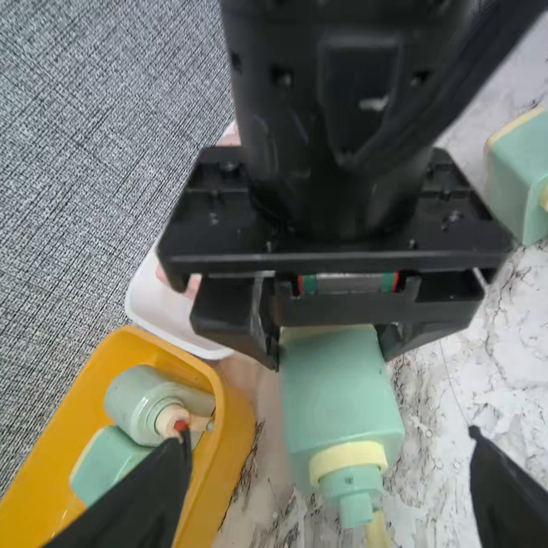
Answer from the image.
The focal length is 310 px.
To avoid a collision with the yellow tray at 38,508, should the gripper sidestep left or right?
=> Right.
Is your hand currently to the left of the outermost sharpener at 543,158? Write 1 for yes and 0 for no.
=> 1
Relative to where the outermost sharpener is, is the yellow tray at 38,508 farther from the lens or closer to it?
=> Farther.
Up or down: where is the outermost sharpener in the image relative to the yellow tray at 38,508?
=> Up.
